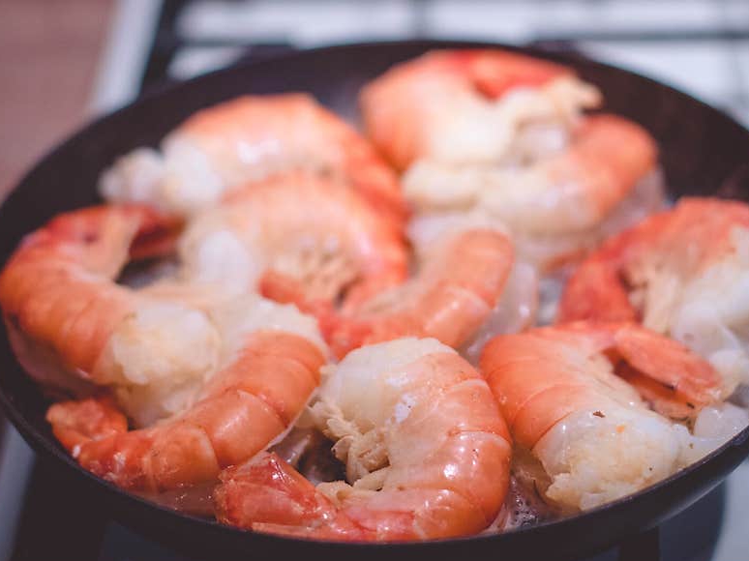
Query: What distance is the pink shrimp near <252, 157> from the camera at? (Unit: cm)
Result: Around 42.1 centimeters.
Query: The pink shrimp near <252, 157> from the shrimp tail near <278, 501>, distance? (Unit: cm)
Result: About 15.5 centimeters, straight-line.
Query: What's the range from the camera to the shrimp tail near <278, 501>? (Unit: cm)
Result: It's 29.8 centimeters away.
